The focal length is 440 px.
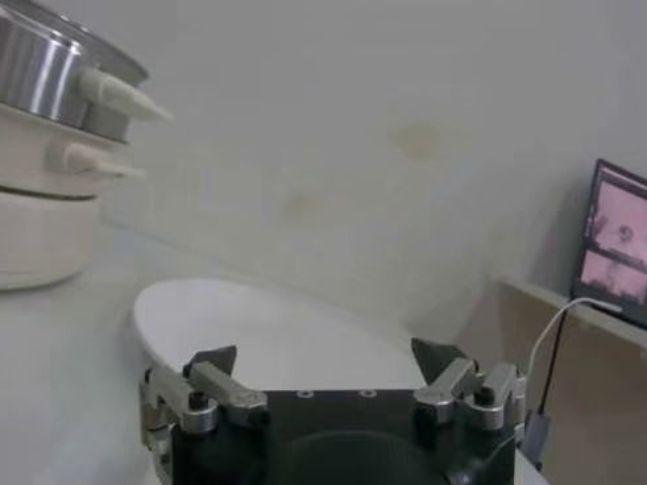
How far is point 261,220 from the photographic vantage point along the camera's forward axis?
2.525 feet

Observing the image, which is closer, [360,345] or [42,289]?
[42,289]

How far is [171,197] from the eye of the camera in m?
0.738

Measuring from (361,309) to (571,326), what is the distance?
1.134 ft

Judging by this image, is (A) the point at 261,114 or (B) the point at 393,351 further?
(A) the point at 261,114

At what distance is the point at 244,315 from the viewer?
49.3cm

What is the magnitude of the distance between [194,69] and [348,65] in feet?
0.856

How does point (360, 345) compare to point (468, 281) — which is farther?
point (468, 281)

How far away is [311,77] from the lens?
74.7cm

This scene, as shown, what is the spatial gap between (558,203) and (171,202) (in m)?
0.723

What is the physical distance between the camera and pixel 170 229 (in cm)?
74.3

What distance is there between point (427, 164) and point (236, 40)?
1.296ft

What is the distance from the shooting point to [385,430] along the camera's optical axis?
0.141 metres

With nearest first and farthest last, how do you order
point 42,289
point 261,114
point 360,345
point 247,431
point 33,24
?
1. point 247,431
2. point 33,24
3. point 42,289
4. point 360,345
5. point 261,114

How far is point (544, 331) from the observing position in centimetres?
63.4

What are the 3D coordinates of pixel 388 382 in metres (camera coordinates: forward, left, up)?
(0.453, -0.067, -0.146)

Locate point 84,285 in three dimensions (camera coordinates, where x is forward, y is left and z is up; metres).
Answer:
(0.436, 0.247, -0.044)

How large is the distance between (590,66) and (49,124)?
896 millimetres

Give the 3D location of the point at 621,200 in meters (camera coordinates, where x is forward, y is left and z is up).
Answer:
(0.806, -0.541, 0.075)

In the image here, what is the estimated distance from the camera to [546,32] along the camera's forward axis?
800 mm

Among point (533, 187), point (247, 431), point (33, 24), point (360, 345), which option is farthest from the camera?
point (533, 187)

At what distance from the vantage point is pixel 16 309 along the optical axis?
33.6 centimetres

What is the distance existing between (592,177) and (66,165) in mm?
844
